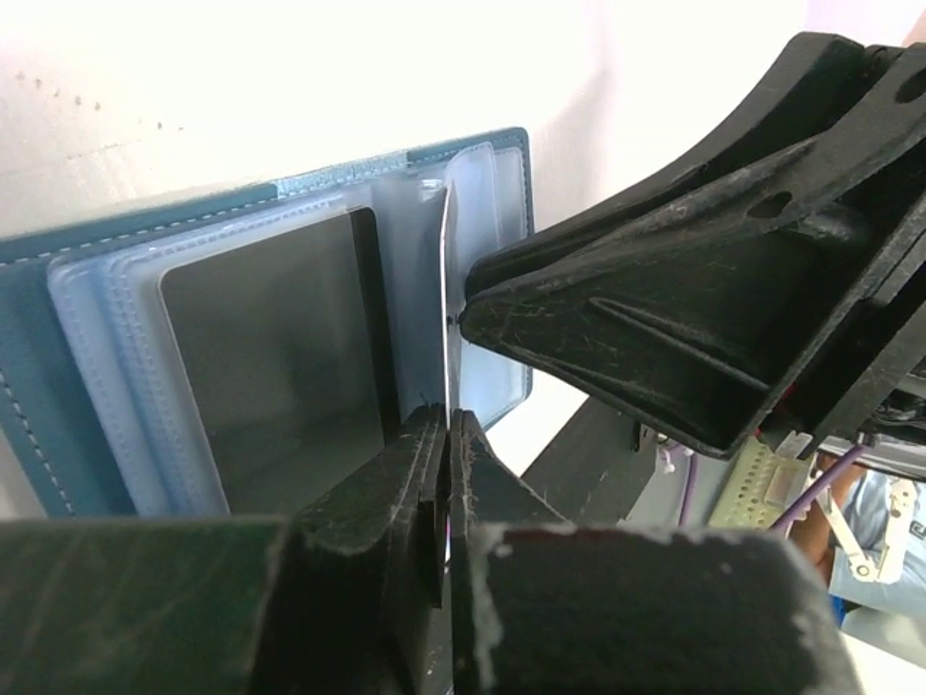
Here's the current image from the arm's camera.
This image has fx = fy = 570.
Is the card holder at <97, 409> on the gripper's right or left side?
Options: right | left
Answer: left
